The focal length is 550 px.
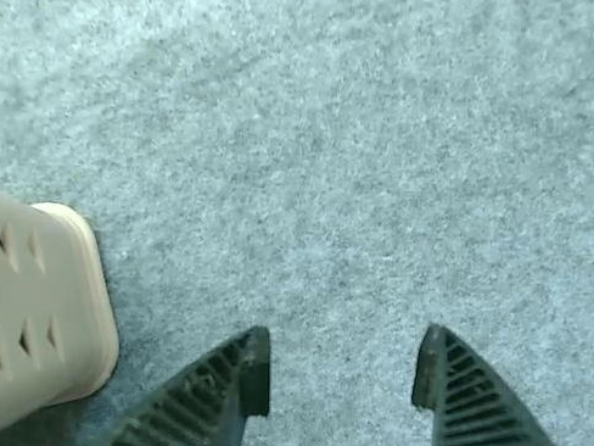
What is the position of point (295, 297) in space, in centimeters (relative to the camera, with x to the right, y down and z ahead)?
(-0.1, 2.8, 20.1)

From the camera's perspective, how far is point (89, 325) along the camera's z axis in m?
0.187

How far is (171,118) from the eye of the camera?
0.700ft

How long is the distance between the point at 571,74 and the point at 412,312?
112 millimetres

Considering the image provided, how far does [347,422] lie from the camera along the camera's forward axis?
19.3cm

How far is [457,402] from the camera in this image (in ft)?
0.328

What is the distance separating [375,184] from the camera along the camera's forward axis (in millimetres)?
208

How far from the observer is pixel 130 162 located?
21.1cm

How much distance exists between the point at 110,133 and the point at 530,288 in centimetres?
16.8

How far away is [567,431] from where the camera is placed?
0.192 metres

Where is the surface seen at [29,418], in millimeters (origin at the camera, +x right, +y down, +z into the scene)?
(-95, 69, 195)

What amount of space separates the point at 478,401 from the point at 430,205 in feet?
0.377

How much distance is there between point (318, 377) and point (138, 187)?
97mm

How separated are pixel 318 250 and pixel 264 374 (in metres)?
0.090

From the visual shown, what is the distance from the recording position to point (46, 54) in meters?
0.219

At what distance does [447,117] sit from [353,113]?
0.036 meters

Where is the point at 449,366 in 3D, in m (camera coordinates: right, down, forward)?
(0.032, 0.030, 0.112)

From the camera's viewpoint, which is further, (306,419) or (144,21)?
(144,21)

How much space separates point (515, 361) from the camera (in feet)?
0.645

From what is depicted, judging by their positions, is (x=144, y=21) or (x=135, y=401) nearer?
(x=135, y=401)
